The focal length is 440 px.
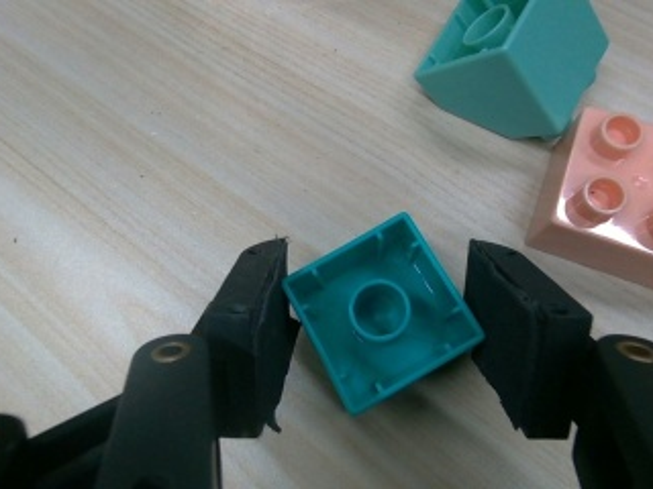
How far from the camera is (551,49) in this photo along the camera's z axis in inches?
4.05

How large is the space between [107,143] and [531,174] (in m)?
0.13

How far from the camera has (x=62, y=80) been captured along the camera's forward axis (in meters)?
0.15

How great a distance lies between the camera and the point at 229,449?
11.1cm

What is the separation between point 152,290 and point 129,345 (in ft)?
0.05

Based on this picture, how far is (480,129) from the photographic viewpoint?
0.13 metres

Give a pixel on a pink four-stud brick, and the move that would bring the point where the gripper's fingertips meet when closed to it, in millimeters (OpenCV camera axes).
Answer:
(647,204), offset (58, -17, -18)

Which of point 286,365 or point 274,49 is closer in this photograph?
point 286,365

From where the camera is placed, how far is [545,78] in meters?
0.10

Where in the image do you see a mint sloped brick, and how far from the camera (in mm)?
(509, 62), 99 mm

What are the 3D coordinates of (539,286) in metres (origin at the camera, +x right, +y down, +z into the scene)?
(0.037, 0.007, 0.075)

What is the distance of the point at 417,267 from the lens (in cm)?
9.2

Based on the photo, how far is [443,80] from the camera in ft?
0.39

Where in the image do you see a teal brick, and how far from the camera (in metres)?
[382,312], 0.089 metres

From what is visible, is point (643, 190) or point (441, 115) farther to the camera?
point (441, 115)

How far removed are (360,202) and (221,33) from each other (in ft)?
0.25

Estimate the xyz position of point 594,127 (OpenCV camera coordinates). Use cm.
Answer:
(6.2, -2.7, 10.0)

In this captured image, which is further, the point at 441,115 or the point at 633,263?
the point at 441,115

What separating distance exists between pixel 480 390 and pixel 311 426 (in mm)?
43

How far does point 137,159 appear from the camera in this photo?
0.449 ft
